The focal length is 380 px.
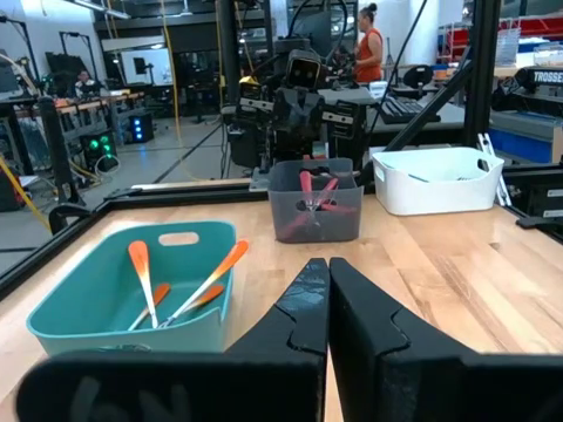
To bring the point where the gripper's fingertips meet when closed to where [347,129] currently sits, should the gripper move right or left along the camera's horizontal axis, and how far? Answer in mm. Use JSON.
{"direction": "right", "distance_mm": 93}

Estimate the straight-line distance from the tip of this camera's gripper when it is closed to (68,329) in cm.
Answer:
31.4

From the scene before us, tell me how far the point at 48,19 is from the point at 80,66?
55.6 centimetres

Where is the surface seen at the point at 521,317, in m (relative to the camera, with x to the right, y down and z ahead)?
(0.238, 0.105, 0.368)

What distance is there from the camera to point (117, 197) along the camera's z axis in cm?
78.6

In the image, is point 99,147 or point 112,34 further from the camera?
point 112,34

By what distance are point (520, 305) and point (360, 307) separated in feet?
1.29

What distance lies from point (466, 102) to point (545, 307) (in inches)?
18.47

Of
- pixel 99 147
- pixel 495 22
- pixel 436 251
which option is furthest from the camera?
pixel 99 147

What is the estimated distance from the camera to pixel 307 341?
6.1 cm

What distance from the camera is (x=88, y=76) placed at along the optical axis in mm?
3954

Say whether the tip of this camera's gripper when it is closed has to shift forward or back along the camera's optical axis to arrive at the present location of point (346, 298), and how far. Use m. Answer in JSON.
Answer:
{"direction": "back", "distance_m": 0.030}

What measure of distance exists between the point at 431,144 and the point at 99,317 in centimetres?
80.8

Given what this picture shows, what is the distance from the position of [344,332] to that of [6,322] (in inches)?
19.19

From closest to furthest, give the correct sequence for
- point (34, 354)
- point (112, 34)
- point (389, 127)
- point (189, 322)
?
1. point (189, 322)
2. point (34, 354)
3. point (389, 127)
4. point (112, 34)

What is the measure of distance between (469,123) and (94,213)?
28.80 inches

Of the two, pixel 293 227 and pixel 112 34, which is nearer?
pixel 293 227

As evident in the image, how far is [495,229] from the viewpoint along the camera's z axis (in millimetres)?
553

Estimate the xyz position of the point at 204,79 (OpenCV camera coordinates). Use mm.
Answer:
(-847, -1460, 4230)

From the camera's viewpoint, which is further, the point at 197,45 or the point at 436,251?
the point at 197,45

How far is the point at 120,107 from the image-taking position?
4.47 m

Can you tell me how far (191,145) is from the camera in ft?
13.37

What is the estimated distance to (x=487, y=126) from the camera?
717mm

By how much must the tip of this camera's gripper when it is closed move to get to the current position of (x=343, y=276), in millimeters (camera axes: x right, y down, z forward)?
(3, -4, -17)

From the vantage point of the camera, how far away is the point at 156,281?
46.9 centimetres

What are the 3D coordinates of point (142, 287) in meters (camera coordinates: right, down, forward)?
(-0.154, 0.085, 0.422)

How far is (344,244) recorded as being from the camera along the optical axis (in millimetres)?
549
